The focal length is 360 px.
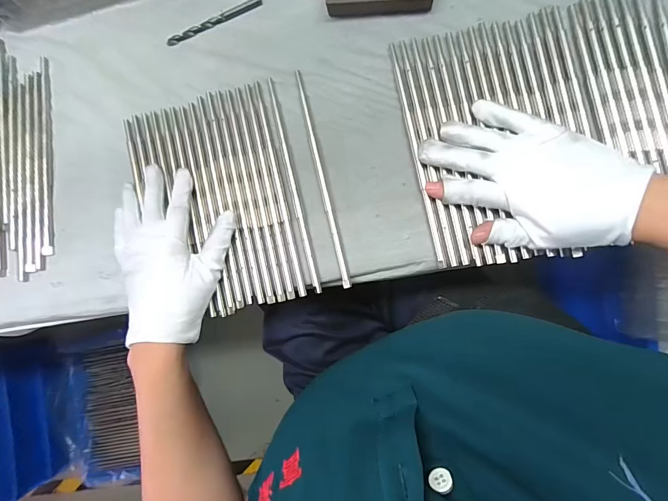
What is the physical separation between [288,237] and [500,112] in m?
0.21

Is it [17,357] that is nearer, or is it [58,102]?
[58,102]

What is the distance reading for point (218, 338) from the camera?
1095 mm

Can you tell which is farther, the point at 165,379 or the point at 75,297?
the point at 75,297

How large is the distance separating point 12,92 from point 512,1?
0.52 metres

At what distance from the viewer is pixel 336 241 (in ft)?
1.11

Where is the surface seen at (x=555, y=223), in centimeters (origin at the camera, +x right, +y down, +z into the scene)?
(17.0, -2.0, 27.8)

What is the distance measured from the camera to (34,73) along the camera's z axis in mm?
393

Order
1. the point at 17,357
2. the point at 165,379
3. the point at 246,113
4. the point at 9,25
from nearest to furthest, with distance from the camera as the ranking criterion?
the point at 165,379 → the point at 246,113 → the point at 9,25 → the point at 17,357

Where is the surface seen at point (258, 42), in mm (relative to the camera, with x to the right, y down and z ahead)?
(-75, -208, 363)

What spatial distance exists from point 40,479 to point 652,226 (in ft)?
4.94

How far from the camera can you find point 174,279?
32.0cm

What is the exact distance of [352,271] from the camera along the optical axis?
13.27 inches

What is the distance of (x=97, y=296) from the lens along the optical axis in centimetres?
36.8

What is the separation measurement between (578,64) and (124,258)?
0.44 metres

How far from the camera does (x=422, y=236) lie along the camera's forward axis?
1.080 feet

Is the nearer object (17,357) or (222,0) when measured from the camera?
(222,0)

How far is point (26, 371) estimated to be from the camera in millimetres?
1051

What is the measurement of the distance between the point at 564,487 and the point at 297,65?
14.56 inches

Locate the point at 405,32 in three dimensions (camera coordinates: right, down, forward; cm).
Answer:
(6.7, -20.5, 34.0)

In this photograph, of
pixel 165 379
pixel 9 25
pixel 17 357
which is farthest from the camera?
pixel 17 357

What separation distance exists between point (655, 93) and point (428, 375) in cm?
30.5

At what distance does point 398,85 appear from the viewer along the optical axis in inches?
13.26
